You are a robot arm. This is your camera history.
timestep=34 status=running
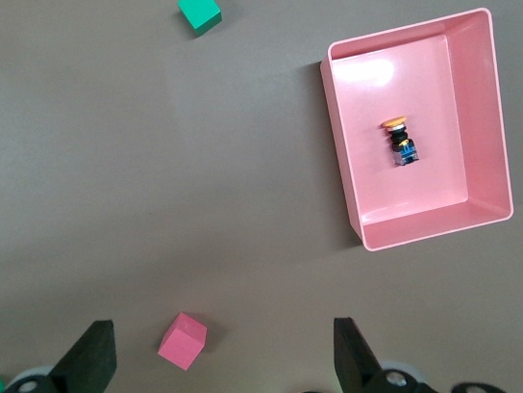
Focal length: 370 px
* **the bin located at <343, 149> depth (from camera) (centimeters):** 59.3
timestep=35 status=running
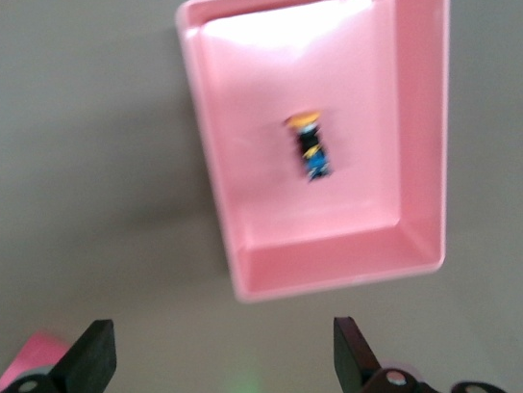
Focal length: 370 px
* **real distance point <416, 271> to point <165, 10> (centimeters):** 41.4
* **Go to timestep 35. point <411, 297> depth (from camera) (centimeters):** 57.8
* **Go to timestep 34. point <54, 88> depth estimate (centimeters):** 61.2
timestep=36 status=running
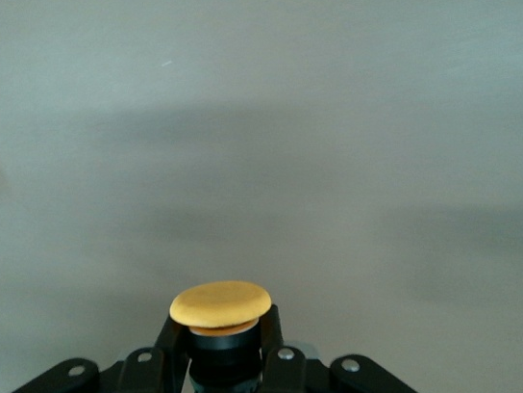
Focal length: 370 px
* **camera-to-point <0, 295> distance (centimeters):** 43.0
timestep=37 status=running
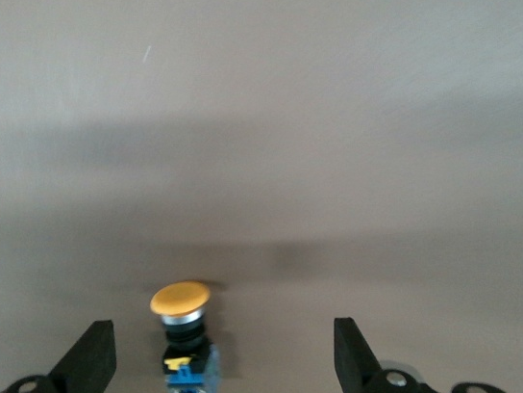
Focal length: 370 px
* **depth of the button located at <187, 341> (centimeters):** 25.4
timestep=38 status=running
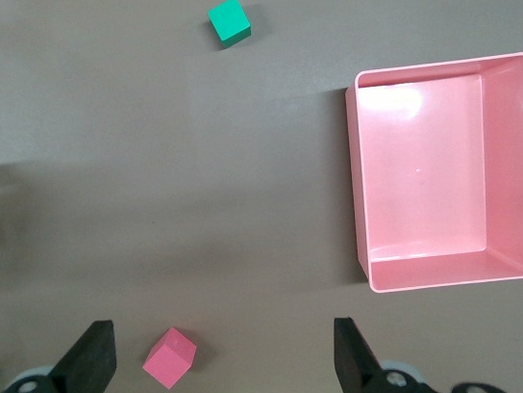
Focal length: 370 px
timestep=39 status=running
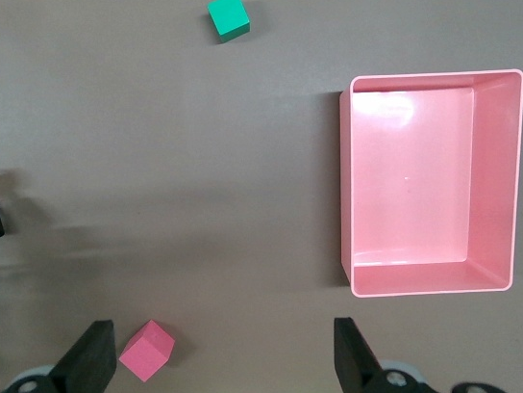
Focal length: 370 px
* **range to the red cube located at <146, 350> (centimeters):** 61.3
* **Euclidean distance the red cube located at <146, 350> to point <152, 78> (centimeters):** 44.7
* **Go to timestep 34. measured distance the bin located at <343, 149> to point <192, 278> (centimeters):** 35.8
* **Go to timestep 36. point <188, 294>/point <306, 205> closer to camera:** point <188, 294>
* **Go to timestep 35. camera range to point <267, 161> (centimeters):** 48.4
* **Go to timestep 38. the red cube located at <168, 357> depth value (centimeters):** 61.9
